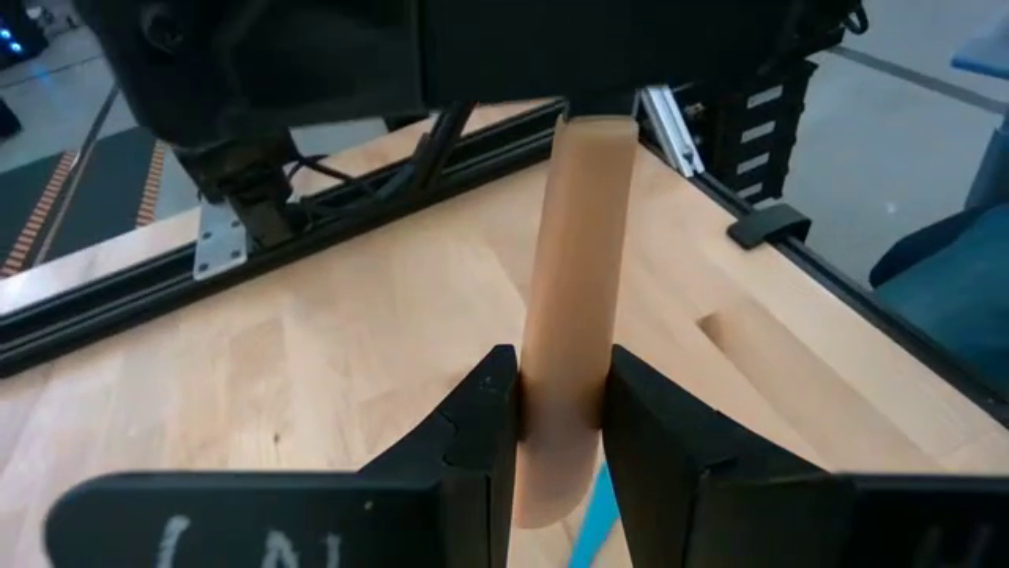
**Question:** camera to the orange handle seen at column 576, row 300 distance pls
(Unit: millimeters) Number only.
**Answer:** 87

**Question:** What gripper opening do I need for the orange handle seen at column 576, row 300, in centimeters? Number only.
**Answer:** 1.5

